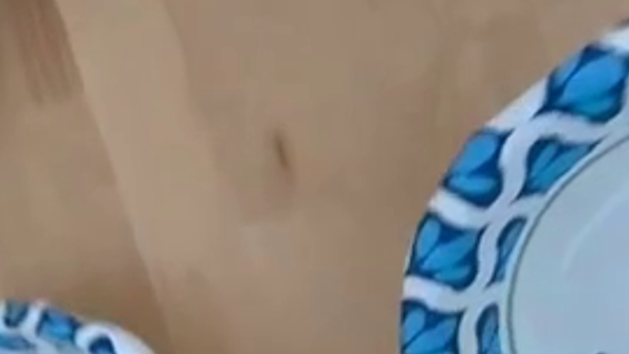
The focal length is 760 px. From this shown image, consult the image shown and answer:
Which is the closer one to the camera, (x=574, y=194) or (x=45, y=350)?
(x=574, y=194)

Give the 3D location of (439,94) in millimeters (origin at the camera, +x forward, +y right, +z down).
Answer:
(253, 40, -26)

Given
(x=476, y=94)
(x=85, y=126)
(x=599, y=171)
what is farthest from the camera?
(x=85, y=126)

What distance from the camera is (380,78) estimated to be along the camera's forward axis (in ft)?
0.853

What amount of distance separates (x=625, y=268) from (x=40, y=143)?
230 mm

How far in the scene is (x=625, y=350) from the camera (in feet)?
0.763

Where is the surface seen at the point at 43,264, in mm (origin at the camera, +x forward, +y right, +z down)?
(320, -118, 38)

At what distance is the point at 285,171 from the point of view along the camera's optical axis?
0.275 m

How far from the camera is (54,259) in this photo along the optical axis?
1.044 feet

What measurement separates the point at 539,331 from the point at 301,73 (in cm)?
11.8

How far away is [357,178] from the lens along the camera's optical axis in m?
0.265

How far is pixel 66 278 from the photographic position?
0.316m

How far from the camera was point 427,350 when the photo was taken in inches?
8.32

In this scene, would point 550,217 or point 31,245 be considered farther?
point 31,245

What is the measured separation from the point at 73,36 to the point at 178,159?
2.67 inches

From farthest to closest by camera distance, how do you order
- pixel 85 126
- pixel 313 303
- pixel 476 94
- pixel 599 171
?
pixel 85 126 → pixel 313 303 → pixel 476 94 → pixel 599 171

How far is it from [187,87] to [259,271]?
7.4 cm

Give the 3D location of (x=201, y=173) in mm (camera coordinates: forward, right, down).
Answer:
(288, -43, -1)

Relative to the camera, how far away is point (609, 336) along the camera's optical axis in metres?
0.234

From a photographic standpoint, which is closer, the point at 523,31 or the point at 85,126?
the point at 523,31

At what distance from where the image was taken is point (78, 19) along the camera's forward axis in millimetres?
304

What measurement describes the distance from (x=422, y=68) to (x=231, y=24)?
0.073 metres

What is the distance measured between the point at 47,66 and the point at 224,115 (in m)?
0.085
